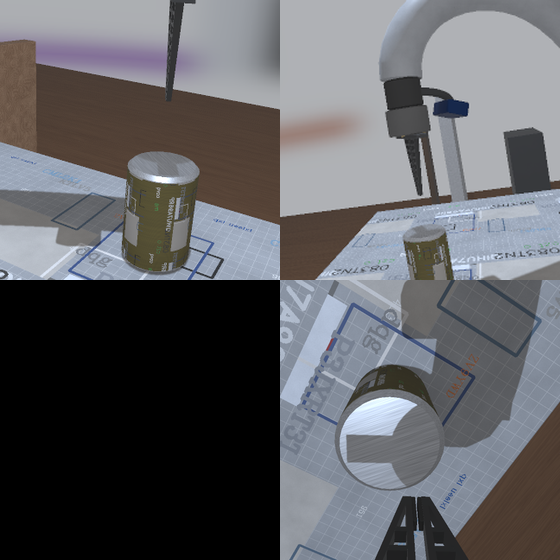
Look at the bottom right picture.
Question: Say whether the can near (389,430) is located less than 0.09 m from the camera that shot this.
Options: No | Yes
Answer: No

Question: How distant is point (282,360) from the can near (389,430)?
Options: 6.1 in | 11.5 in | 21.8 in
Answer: 6.1 in

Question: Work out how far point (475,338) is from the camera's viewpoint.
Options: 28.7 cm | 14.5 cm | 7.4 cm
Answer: 28.7 cm

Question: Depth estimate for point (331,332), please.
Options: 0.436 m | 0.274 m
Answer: 0.274 m

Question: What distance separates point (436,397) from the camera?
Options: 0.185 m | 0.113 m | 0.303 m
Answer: 0.303 m

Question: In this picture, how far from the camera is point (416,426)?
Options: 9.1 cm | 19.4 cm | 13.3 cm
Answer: 19.4 cm

